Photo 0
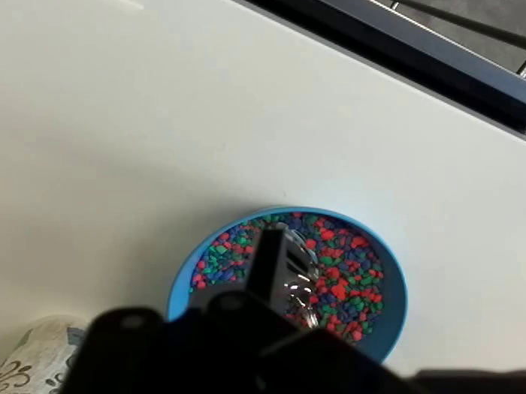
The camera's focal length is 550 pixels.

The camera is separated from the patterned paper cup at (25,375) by 38.2 centimeters.
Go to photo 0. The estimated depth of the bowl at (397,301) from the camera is 40.7 centimeters.
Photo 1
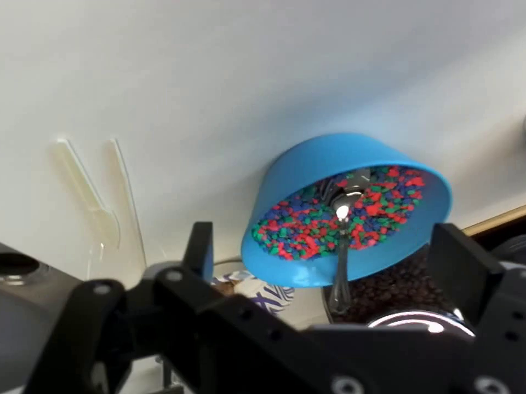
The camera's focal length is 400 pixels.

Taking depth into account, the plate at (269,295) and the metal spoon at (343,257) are 17.3 centimeters apart.
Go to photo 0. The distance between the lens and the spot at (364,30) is 42.8 centimeters.
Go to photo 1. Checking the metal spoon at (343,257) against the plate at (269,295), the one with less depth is the metal spoon.
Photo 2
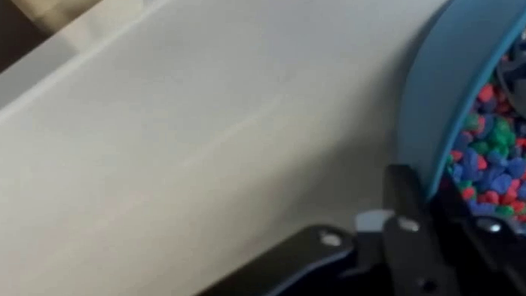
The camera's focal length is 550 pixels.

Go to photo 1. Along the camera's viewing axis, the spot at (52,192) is 31.4 centimeters out.
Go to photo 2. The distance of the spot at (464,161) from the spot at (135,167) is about 11.6 centimeters.
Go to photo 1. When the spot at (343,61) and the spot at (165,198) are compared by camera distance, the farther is the spot at (165,198).
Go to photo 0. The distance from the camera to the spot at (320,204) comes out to 43.3 centimeters.
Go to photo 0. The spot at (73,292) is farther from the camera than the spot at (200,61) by 7.1 centimeters.
